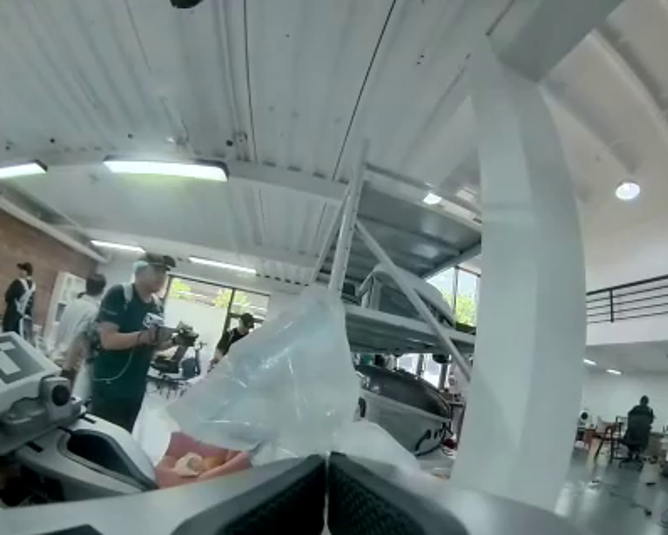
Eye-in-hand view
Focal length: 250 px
the bag located at 275,370 depth value:
114 mm
point 396,127 z distance from camera:
1705 mm
point 285,497 range from camera:
65 mm
